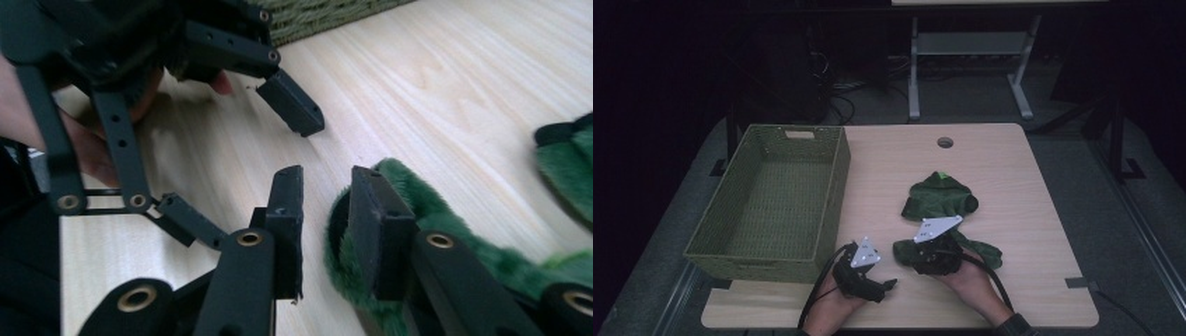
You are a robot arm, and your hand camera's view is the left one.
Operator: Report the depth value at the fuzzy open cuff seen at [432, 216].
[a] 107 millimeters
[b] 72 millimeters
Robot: a
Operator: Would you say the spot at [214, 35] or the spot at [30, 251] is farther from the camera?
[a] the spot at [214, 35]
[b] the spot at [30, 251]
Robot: b
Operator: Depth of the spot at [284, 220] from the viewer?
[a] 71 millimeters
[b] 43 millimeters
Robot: a
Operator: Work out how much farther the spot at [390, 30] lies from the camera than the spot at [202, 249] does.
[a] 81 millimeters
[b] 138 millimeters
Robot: a
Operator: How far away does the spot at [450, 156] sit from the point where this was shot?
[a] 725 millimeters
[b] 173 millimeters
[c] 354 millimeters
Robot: b
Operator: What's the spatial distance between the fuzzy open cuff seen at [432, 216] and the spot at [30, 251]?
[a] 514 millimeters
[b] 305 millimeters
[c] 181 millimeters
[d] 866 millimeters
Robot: b
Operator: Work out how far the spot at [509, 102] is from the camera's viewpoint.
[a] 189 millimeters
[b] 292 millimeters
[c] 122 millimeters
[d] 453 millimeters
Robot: a
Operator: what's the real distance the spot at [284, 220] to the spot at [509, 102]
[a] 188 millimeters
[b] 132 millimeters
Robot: a
